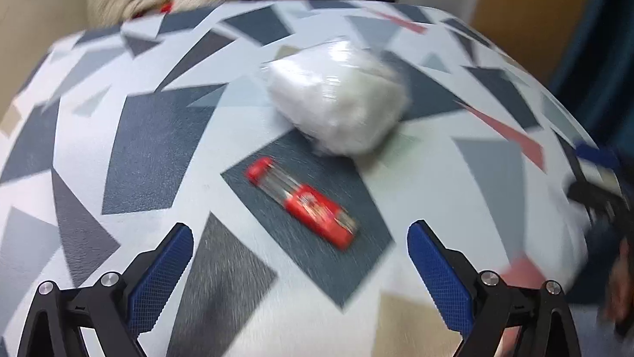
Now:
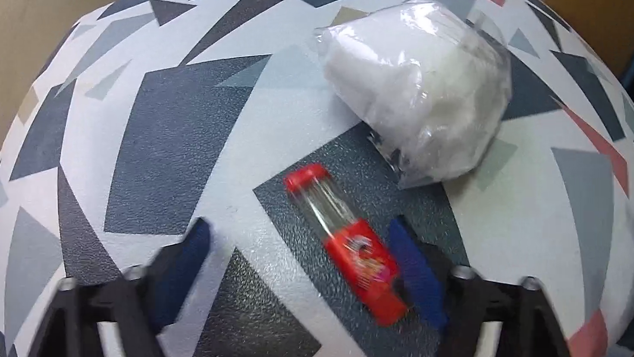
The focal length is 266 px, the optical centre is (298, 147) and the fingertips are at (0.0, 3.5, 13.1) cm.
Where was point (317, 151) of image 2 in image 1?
[265, 147]
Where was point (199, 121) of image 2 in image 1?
[176, 131]
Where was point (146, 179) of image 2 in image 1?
[137, 173]
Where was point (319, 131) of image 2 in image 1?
[266, 134]
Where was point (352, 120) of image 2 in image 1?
[289, 126]
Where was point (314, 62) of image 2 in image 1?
[260, 87]
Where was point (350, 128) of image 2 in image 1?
[288, 132]
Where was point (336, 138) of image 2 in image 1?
[278, 138]
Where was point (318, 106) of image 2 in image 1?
[264, 117]
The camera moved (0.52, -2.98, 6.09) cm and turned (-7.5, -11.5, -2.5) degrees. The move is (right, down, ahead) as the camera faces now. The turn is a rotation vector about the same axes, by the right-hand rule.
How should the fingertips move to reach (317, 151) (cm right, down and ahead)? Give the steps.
Same point in image 1: (265, 147)
Lens distortion: small
With the camera's turn undone = (265, 147) rotated by (7.5, 11.5, 2.5) degrees = (319, 112)
Parallax in y = 112 - 151 = -39 px
Pixels from centre = 112 - 147 = -35 px
Depth = (focal length * move down - pixels from centre * move ahead) / parallax = (266 * (-2.98) - (-35) * 6.09) / (-39) = (-792.68 - (-213.15)) / (-39) = -579.53 / (-39) = 14.9 cm
Right of the camera = (x - centre x) * depth / focal length = (317 - 298) * 14.9 / 266 = 1.1 cm
Down from the camera = (y - centre y) * depth / focal length = (151 - 147) * 14.9 / 266 = 0.2 cm
Offset = (right, down, depth) - fingertips = (1.1, 0.2, 14.9) - (0.0, 3.5, 13.1) = (1.1, -3.3, 1.8) cm
If I closed now, would that point be between the fingertips? no
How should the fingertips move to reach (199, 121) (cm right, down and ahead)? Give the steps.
Same point in image 1: (176, 131)
Lens distortion: too large to triangulate
Estimated depth: about 16.8 cm
Right of the camera: about -6.6 cm
Down from the camera: about -1.7 cm
Offset = (right, down, depth) - fingertips = (-6.6, -1.7, 16.8) - (0.0, 3.5, 13.1) = (-6.6, -5.2, 3.7) cm
If I closed now, would that point be between the fingertips? no
